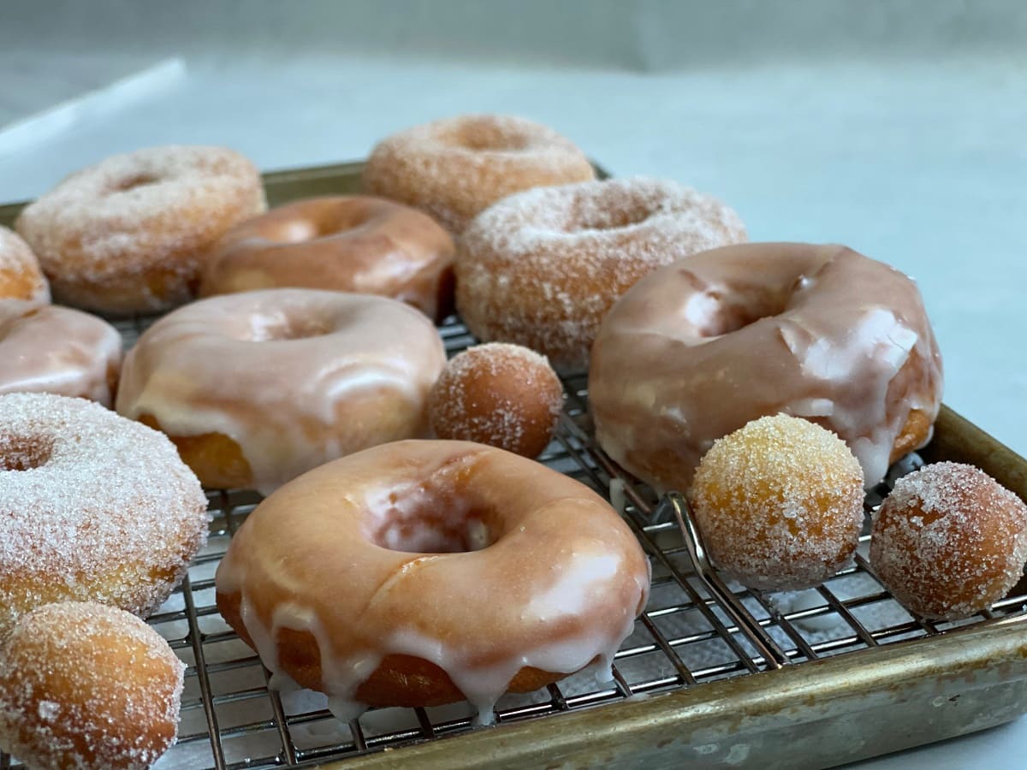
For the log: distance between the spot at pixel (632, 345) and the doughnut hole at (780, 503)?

About 0.080 m, straight-line.

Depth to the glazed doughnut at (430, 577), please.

0.377 m or so.

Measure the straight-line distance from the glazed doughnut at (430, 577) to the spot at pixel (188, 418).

Somewhere around 0.115 m.

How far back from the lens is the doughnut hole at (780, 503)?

Its depth is about 0.395 m.

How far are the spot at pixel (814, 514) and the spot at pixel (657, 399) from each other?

Just about 0.064 m.

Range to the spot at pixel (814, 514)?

Close to 0.395 m.

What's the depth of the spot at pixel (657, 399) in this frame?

About 0.446 m.

